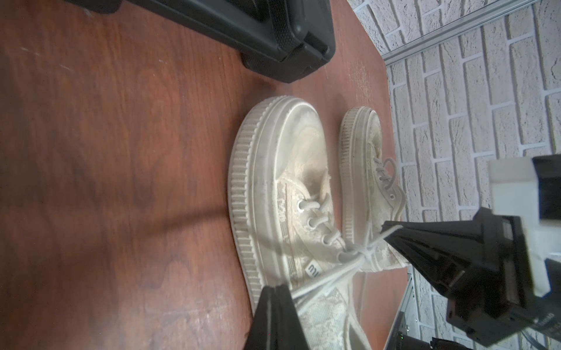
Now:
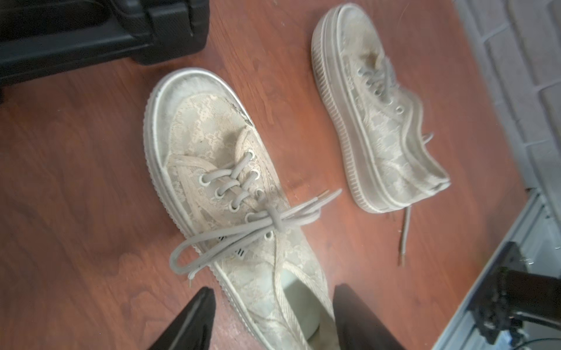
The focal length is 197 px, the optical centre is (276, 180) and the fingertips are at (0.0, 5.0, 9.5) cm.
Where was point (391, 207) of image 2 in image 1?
[373, 269]
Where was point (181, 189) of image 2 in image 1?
[284, 208]
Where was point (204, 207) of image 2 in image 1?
[299, 233]
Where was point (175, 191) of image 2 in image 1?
[278, 208]
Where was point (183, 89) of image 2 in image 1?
[307, 118]
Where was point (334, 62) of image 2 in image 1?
[361, 144]
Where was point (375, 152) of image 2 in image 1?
[375, 222]
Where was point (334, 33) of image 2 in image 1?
[365, 125]
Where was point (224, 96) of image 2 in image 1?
[322, 137]
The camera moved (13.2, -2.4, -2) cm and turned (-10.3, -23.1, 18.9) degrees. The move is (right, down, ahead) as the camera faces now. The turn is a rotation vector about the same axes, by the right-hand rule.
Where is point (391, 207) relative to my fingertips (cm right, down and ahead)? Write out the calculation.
Match in image 1: (373, 269)
Lens distortion: small
Corrected for the turn = (373, 269) rotated by (10.3, 23.1, -18.9) degrees = (523, 193)
Parallax in x = 523 - 391 = 132 px
Pixels from centre = 523 - 276 = 247 px
Depth = (focal length * move right - pixels from centre * move ahead) / parallax = (197 * 13.2 - 247 * (-2)) / 132 = (2600.4 - (-494)) / 132 = 3094.4 / 132 = 23.4 cm
Right of the camera ~ 13.7 cm
Down from the camera ~ 3.0 cm
Offset = (right, down, depth) - fingertips = (13.7, 3.0, 23.4) - (0.0, 5.0, 9.5) = (13.7, -2.0, 13.9) cm
Between the fingers? no
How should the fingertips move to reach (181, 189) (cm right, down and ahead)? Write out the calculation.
Match in image 1: (284, 208)
Lens distortion: small
Corrected for the turn = (284, 208) rotated by (10.3, 23.1, -18.9) degrees = (372, 155)
Parallax in x = 372 - 181 = 191 px
Pixels from centre = 372 - 276 = 96 px
Depth = (focal length * move right - pixels from centre * move ahead) / parallax = (197 * 13.2 - 96 * (-2)) / 191 = (2600.4 - (-192)) / 191 = 2792.4 / 191 = 14.6 cm
Right of the camera = (x - centre x) * depth / focal length = (181 - 276) * 14.6 / 197 = -7.0 cm
Down from the camera = (y - centre y) * depth / focal length = (189 - 180) * 14.6 / 197 = 0.7 cm
Offset = (right, down, depth) - fingertips = (-7.0, 0.7, 14.6) - (0.0, 5.0, 9.5) = (-7.0, -4.3, 5.1) cm
Between the fingers? no
